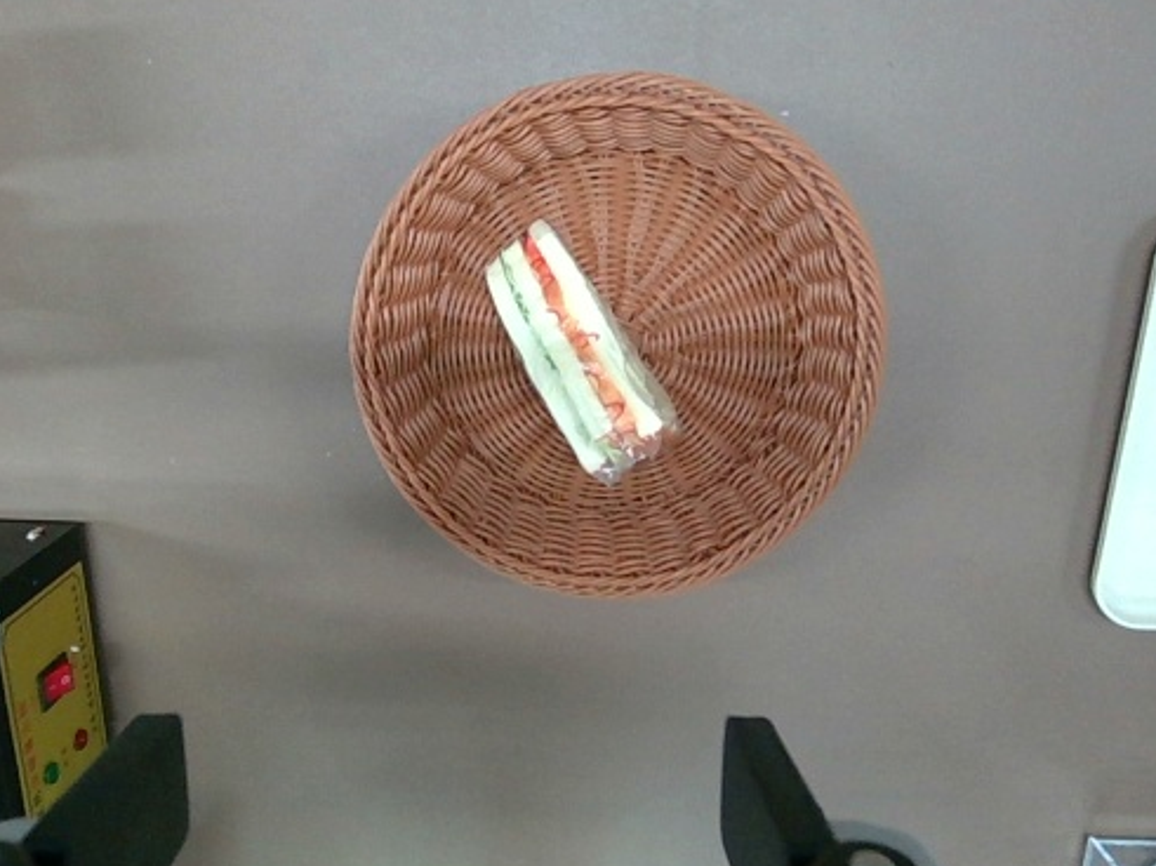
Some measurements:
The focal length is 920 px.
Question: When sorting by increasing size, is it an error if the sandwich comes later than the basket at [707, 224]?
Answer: yes

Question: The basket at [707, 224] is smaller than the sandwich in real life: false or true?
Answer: false

